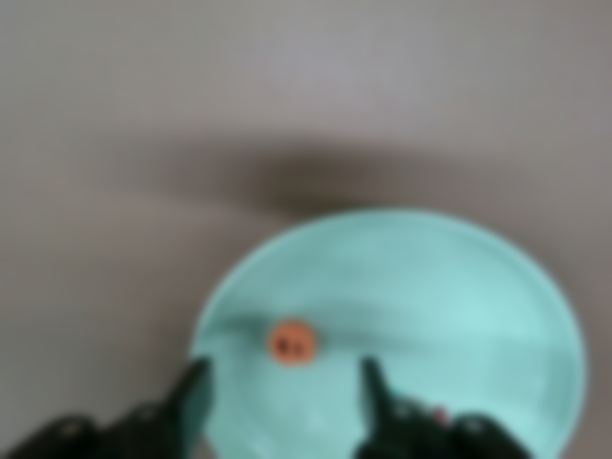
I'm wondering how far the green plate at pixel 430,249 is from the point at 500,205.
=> approx 0.042 m
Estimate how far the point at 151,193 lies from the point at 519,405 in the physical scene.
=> Looks like 0.231 m.
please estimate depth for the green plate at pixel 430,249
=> About 0.182 m from the camera.
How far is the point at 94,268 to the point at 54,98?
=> Somewhere around 0.091 m.
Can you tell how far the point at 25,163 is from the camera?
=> 0.193 m from the camera.
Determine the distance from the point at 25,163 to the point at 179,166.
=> My estimate is 0.083 m.
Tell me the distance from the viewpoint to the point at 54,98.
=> About 0.182 m from the camera.
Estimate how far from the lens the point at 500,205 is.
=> Maybe 0.184 m.
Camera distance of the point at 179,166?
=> Roughly 0.188 m from the viewpoint.
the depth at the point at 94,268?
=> 0.209 m from the camera.
